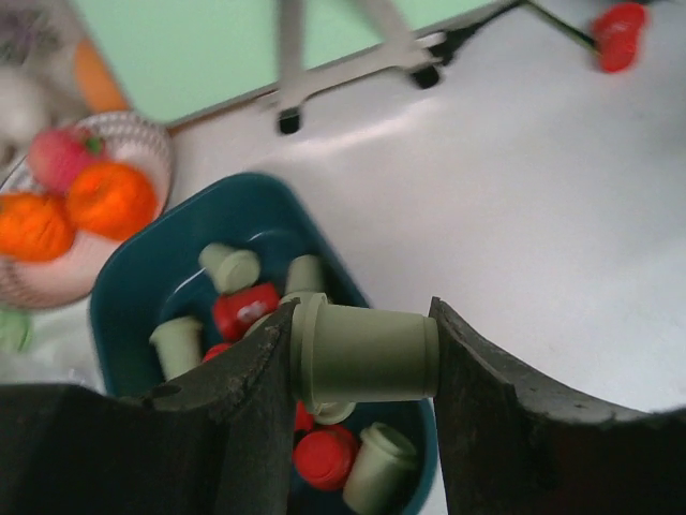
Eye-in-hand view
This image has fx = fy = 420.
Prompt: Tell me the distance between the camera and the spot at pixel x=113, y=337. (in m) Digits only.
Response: 0.285

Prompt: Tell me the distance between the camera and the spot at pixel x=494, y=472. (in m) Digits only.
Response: 0.075

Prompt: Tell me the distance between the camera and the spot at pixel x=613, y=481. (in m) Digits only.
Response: 0.042

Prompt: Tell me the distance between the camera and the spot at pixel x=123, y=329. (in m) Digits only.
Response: 0.299

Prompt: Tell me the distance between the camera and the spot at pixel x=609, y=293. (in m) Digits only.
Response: 0.266

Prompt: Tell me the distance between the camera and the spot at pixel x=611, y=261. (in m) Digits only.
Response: 0.273

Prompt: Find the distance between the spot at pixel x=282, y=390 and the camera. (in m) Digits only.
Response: 0.101

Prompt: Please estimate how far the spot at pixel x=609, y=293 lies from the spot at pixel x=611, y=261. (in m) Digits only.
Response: 0.023

